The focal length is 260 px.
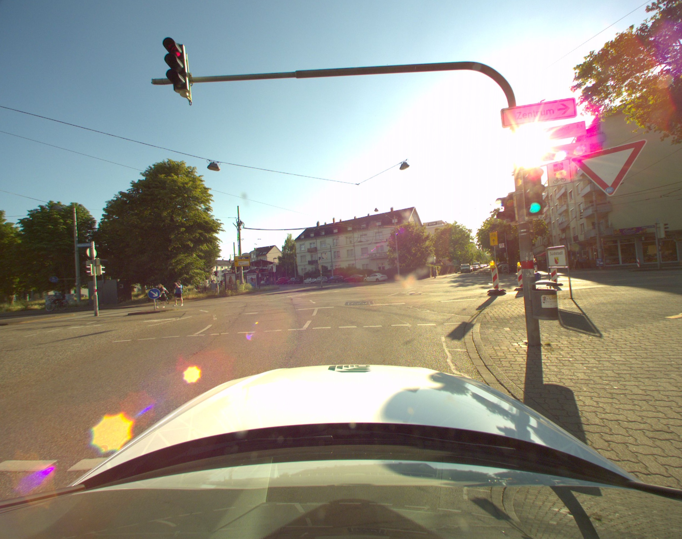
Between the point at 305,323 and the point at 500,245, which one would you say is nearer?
the point at 305,323

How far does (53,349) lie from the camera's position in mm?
6806

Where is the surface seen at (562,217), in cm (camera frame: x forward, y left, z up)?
(4428, -3769, 869)

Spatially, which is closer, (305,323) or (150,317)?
(305,323)

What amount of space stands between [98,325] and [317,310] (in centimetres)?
954

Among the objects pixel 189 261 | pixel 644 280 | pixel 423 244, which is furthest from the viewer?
pixel 423 244

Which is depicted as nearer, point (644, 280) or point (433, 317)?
point (433, 317)

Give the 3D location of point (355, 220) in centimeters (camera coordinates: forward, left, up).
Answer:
(7654, -277, 1414)

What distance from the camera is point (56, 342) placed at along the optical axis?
308 inches

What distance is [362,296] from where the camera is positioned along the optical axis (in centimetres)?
1456

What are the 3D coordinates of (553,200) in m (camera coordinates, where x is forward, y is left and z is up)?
(49.44, -40.32, 12.84)

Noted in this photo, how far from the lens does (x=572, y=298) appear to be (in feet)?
28.5

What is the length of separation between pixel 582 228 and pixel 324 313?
43.0 meters

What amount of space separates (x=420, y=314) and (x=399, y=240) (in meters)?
38.8

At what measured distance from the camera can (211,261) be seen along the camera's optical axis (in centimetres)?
3540

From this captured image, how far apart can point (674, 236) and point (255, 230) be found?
45816 millimetres

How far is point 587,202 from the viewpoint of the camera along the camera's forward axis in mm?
32936

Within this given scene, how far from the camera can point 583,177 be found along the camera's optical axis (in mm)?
4110

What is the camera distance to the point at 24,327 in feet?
40.8

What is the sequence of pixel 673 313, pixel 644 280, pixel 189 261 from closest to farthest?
pixel 673 313
pixel 644 280
pixel 189 261

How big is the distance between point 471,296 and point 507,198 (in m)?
8.01

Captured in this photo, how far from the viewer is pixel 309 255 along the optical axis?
77.5 m

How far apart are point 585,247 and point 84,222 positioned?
226ft
